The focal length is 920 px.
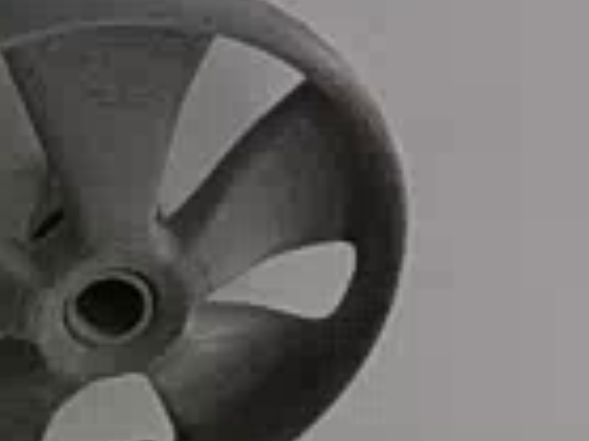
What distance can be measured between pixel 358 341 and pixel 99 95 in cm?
19.8

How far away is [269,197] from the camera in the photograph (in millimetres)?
423

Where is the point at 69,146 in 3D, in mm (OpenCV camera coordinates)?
(-87, -29, 345)

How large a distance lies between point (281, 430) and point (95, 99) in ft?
0.73

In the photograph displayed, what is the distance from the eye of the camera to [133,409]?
1.841ft

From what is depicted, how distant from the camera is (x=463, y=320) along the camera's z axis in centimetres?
60.1

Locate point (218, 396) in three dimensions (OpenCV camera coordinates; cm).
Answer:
(-4.2, 9.1, 48.8)

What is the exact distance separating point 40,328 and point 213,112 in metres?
0.16

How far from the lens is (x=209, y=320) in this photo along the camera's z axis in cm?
47.5

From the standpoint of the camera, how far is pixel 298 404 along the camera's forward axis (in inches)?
18.96

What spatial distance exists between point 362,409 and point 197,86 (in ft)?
0.84

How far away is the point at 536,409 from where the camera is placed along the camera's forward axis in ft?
2.17

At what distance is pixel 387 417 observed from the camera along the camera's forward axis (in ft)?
2.05

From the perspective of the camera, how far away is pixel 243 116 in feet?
1.59

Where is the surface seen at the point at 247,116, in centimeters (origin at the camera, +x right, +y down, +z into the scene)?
(-2.6, -5.6, 48.7)

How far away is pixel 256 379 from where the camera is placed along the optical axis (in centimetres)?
48.8

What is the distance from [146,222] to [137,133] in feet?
0.14
